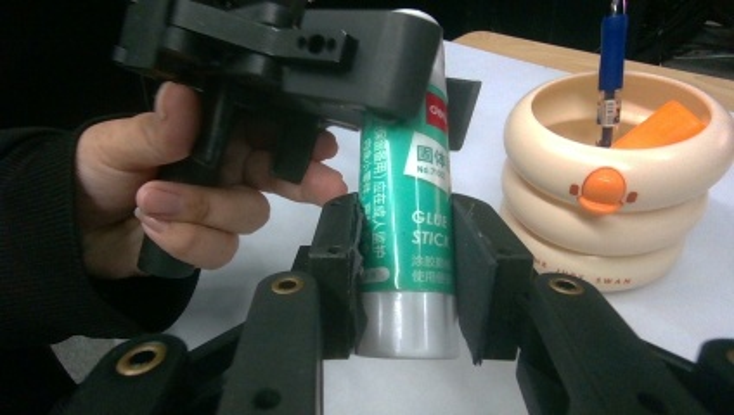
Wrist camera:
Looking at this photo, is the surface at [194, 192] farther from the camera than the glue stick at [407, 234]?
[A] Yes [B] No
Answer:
[A]
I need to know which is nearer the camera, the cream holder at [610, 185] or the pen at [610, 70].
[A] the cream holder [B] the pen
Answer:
[A]
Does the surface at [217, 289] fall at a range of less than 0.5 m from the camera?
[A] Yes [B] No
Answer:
[A]
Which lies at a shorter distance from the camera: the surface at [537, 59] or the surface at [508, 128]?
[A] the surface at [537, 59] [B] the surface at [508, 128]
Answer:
[B]
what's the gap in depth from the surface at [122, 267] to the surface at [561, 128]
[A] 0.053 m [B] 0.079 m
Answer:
[A]
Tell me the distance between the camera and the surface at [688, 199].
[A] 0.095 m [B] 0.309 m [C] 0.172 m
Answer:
[C]
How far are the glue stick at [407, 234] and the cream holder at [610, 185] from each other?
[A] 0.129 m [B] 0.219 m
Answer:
[A]
